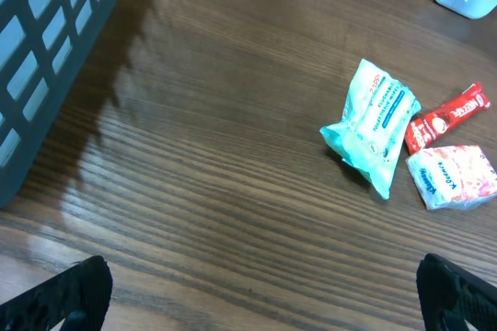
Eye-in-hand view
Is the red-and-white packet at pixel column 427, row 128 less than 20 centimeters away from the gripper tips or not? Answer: no
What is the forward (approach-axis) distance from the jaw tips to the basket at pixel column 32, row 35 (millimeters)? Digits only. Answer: 95
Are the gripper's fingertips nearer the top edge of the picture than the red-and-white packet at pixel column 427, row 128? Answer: no
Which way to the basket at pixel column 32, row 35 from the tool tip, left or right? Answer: left
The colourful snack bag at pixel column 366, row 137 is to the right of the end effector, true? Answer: yes
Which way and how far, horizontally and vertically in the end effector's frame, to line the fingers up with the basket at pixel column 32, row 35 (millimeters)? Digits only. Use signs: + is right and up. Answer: -119, 66
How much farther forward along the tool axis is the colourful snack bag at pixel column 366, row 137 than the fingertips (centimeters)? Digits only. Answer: 17.2
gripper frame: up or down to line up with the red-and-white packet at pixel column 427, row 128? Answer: down
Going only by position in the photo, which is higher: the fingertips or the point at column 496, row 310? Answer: the fingertips
